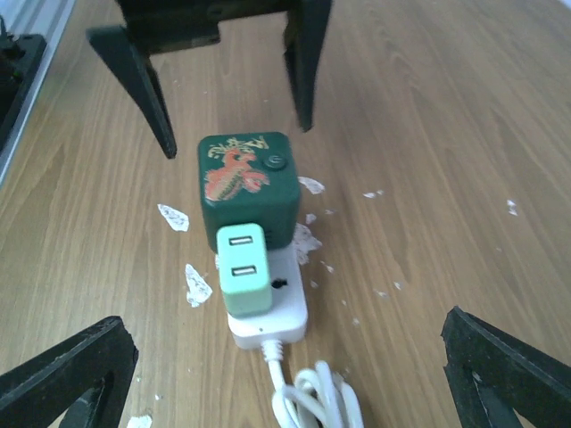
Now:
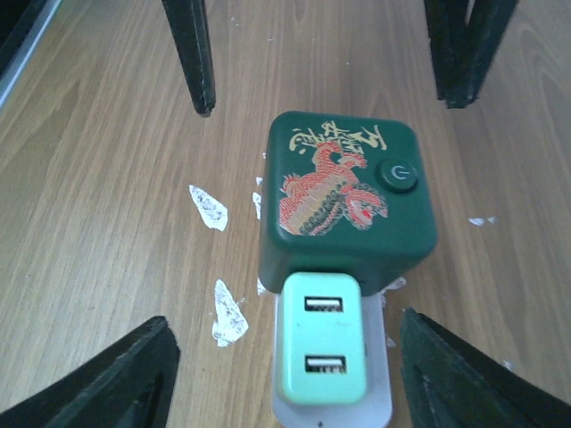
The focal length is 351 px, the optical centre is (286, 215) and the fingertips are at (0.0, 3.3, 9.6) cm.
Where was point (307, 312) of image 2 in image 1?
[230, 246]
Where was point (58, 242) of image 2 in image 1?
[65, 258]
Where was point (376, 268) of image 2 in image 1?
[272, 218]
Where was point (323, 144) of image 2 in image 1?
[229, 150]
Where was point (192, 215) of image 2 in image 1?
[162, 224]
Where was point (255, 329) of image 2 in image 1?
[217, 291]
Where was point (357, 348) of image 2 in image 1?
[261, 259]
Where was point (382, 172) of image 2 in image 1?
[264, 161]
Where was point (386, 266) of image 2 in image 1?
[276, 214]
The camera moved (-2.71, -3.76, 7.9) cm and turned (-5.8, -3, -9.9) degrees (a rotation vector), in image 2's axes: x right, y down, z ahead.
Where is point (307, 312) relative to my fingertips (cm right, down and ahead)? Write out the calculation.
In image 1: (230, 246)
Lens distortion: small
Corrected for the turn = (230, 246) rotated by (5.8, 3, 9.9) degrees = (247, 202)
Shift in y = 202 − 312 = -110 px
Pixels from centre = 202 − 215 = -13 px
Depth = (focal length × move down − pixels from centre × move ahead) ÷ shift = (351 × (-3.76) − (-13) × 7.9) ÷ (-110) = (-1319.76 − (-102.7)) ÷ (-110) = -1217.06 ÷ (-110) = 11.1 cm
Right of the camera = (x − centre x) × depth ÷ focal length = (307 − 286) × 11.1 ÷ 351 = 0.7 cm
Down from the camera = (y − centre y) × depth ÷ focal length = (312 − 215) × 11.1 ÷ 351 = 3.1 cm
From the fingertips = (right, down, depth) − fingertips = (0.7, 3.1, 11.1) − (0.0, 3.3, 9.6) = (0.7, -0.2, 1.5) cm
Between the fingers? maybe
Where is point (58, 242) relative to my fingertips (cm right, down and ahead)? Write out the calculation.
In image 1: (65, 258)
Lens distortion: small
Corrected for the turn = (65, 258) rotated by (5.8, 3, 9.9) degrees = (89, 186)
Shift in y = 186 − 242 = -56 px
Pixels from centre = 186 − 215 = -29 px
Depth = (focal length × move down − pixels from centre × move ahead) ÷ shift = (351 × (-3.76) − (-29) × 7.9) ÷ (-56) = (-1319.76 − (-229.1)) ÷ (-56) = -1090.66 ÷ (-56) = 19.5 cm
Right of the camera ≈ -12.9 cm
Down from the camera ≈ 1.5 cm
From the fingertips = (right, down, depth) − fingertips = (-12.9, 1.5, 19.5) − (0.0, 3.3, 9.6) = (-12.9, -1.8, 9.9) cm
Between the fingers? no
